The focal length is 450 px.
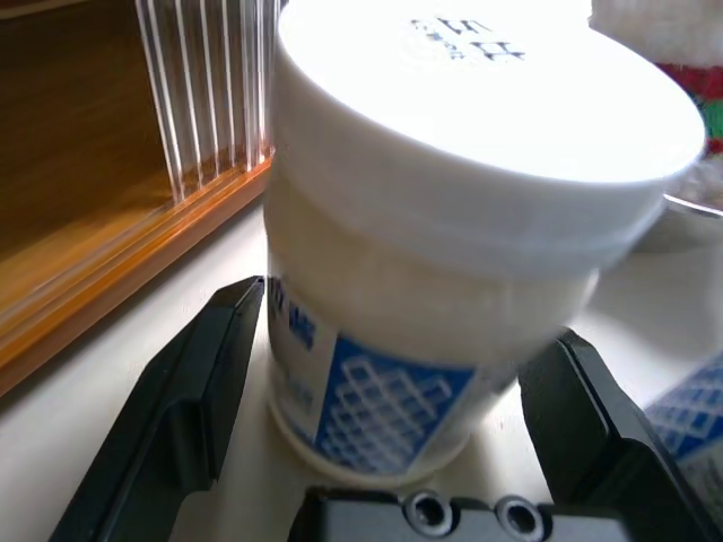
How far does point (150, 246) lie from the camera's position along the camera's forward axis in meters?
0.126

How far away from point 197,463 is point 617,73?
88mm

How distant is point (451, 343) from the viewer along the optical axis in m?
0.063

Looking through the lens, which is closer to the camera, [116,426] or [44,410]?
[116,426]

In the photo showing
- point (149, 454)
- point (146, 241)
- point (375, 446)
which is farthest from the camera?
point (146, 241)

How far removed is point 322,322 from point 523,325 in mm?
29

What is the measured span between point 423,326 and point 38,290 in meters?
0.104

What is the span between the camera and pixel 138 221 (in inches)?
5.23

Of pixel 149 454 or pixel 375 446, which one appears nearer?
pixel 149 454

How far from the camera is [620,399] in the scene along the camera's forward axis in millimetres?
74

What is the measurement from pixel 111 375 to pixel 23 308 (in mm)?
26

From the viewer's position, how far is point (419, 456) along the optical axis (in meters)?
0.088

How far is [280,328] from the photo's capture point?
0.078 meters

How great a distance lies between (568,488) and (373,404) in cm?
3.9

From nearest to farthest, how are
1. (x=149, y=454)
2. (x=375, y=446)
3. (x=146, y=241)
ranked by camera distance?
1. (x=149, y=454)
2. (x=375, y=446)
3. (x=146, y=241)

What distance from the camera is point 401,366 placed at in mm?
67

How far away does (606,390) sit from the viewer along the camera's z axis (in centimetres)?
7.6

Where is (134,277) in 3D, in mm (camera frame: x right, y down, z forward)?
(-62, 1, 122)

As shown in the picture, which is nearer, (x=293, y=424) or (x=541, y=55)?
(x=541, y=55)

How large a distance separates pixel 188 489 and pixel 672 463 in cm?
7.6

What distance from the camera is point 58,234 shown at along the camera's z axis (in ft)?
0.424

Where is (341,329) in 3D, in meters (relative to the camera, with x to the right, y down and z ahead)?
(-0.003, 0.008, 0.065)

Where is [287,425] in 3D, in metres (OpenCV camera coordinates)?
(-0.016, 0.033, 0.095)
